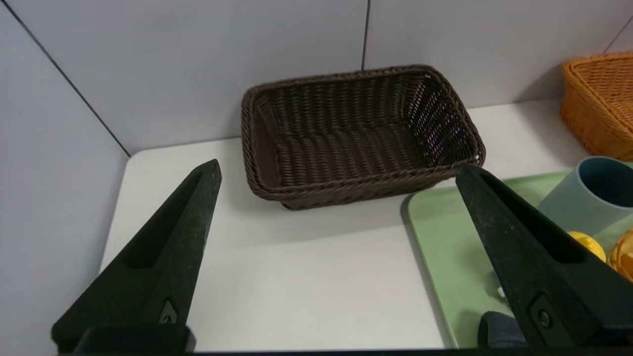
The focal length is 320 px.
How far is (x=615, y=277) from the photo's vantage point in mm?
68

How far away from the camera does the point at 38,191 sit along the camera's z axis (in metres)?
0.351

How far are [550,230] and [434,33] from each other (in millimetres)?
437

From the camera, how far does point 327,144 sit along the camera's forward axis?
52.6 cm

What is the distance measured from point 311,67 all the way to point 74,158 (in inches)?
13.49

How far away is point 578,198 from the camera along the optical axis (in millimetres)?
355

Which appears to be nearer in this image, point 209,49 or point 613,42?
point 209,49

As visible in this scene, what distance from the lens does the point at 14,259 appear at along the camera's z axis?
31.5 cm

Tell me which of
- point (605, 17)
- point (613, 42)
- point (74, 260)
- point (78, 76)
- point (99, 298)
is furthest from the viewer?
point (613, 42)

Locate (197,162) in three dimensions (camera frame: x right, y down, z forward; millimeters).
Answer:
(-198, -30, 532)

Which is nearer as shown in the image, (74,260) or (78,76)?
(74,260)

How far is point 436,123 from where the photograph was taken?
0.477 metres

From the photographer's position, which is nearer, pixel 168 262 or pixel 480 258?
pixel 168 262

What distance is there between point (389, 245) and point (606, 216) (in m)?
0.241

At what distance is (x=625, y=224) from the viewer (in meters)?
0.429

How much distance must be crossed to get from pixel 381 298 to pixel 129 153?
18.69 inches

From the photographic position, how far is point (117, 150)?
1.682 ft

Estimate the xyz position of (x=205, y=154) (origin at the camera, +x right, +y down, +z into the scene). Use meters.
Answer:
(-0.188, -0.044, 0.541)

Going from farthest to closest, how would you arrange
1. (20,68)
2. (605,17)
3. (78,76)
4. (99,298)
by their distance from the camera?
1. (605,17)
2. (78,76)
3. (20,68)
4. (99,298)

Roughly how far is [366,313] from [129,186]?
409 mm

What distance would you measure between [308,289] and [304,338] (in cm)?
5.7

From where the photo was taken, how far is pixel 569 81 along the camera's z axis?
1.616 ft

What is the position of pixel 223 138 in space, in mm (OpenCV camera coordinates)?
(-162, -73, 557)
